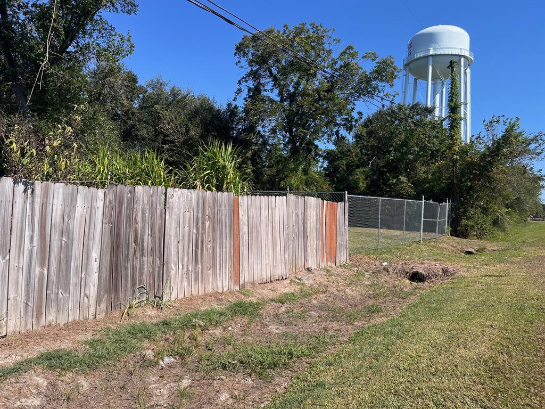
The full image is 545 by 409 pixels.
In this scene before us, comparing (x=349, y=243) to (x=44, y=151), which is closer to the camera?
(x=44, y=151)

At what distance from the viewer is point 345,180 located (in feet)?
90.0

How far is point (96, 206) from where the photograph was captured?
457 centimetres

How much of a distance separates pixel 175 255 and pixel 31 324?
6.39ft

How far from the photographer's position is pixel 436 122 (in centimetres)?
2623

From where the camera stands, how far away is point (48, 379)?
10.8 ft

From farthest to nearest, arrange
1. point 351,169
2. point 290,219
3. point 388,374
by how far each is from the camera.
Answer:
1. point 351,169
2. point 290,219
3. point 388,374

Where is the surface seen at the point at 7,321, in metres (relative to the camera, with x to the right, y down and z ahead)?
(-2.59, 1.14, 3.77)

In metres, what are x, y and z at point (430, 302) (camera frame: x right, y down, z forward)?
(2.66, 1.64, 6.47)

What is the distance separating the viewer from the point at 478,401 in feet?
9.75

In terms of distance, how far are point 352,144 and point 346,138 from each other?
2.09 ft

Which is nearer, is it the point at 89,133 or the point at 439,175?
the point at 89,133

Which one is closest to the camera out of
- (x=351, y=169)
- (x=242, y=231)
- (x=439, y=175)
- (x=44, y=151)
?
(x=44, y=151)

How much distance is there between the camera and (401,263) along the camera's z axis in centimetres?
1006

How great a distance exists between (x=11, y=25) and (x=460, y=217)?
2049 cm

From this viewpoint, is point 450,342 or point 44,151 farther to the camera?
point 44,151

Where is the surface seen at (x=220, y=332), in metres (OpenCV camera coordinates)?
(-0.66, 1.62, 4.89)

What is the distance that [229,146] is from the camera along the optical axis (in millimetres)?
7098

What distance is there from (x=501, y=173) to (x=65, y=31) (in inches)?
755

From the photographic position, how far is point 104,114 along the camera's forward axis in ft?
46.8

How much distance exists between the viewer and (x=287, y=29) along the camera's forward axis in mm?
25766

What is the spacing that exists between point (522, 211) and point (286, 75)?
63.1 feet

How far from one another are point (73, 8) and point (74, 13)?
16 centimetres
